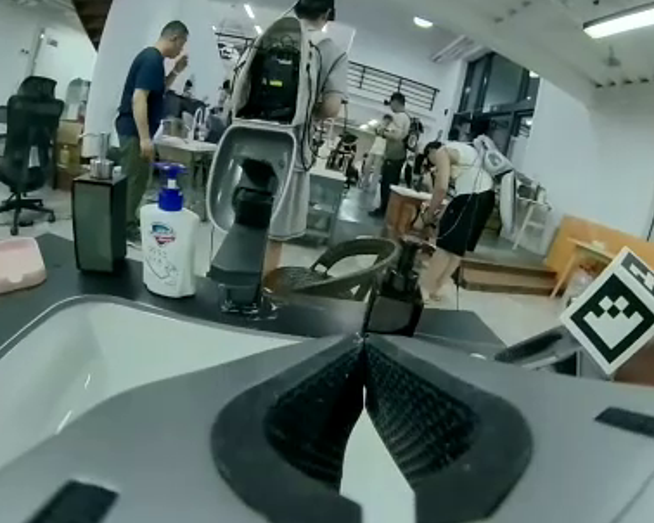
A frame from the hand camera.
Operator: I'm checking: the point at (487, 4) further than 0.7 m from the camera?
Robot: Yes
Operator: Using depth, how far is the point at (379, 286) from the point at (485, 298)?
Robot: About 2.45 m
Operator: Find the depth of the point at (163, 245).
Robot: About 0.30 m
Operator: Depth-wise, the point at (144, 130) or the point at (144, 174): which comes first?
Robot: The point at (144, 130)
